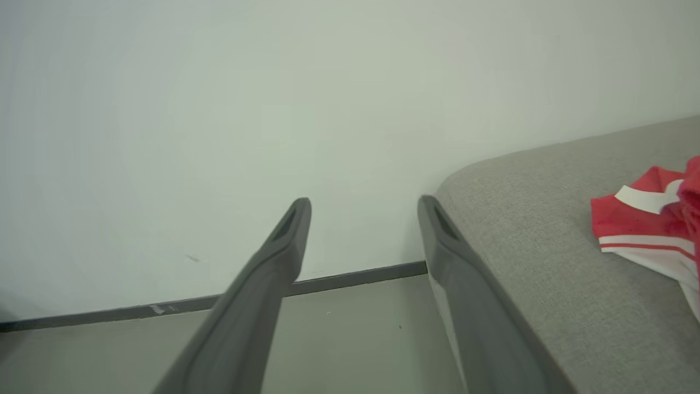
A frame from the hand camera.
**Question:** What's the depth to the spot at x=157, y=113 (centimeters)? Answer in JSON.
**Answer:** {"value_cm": 40.2}

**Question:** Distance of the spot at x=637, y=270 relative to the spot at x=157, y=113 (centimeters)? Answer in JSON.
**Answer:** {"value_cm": 57.2}

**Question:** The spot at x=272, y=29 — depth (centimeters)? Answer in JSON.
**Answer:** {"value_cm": 33.9}

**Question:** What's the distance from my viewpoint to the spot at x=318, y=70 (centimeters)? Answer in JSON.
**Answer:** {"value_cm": 36.8}

